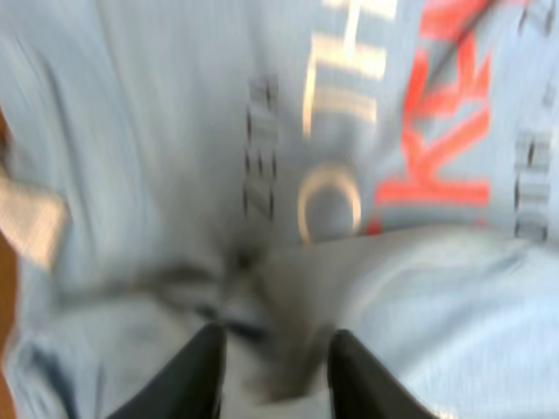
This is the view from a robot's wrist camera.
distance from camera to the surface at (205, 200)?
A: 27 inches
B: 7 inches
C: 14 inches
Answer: B
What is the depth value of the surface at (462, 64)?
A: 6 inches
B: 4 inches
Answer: A
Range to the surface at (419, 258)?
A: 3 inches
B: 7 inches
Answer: B
